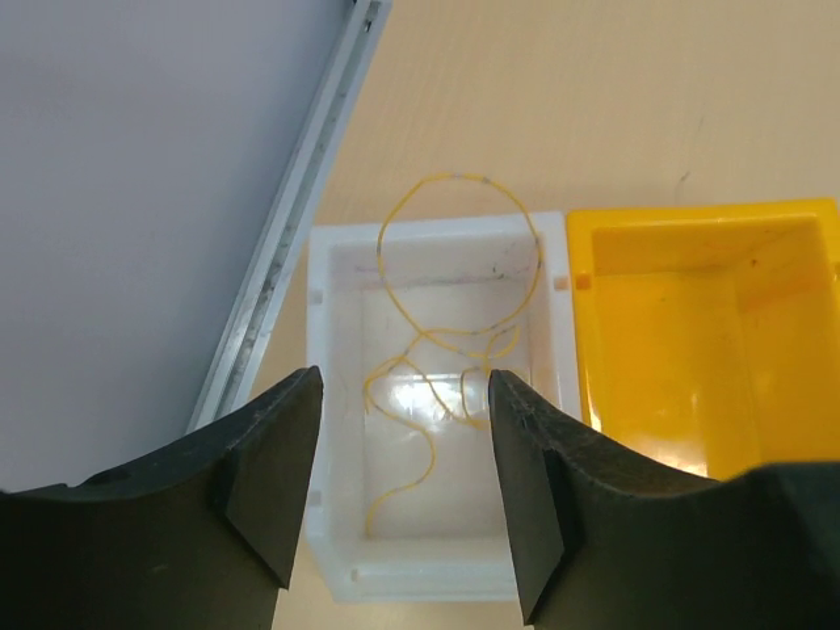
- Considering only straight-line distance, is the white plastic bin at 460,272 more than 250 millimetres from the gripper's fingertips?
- No.
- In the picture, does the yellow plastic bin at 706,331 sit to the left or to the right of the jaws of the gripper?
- Right.
